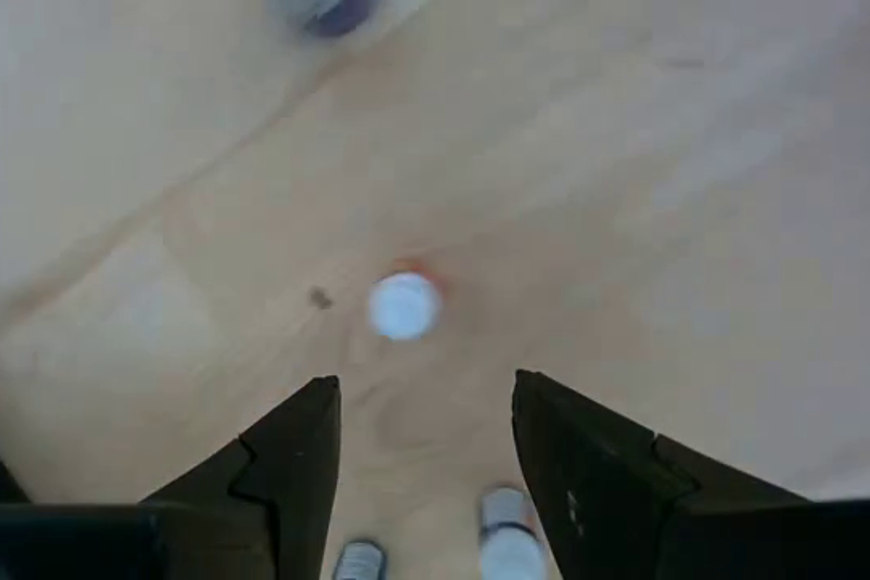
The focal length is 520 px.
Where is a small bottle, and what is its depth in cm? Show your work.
Position in the image: (514, 555)
Edge pixels: (482, 533), (534, 533)
Size in pixels = 534 - 482 = 52 px
True size ≈ 1.6 cm
Distance = focal length · true size / size in pixels = 520 · 1.6 / 52 = 16.0 cm
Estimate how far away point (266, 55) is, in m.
0.170
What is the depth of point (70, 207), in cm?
19.2
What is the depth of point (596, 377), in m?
0.169
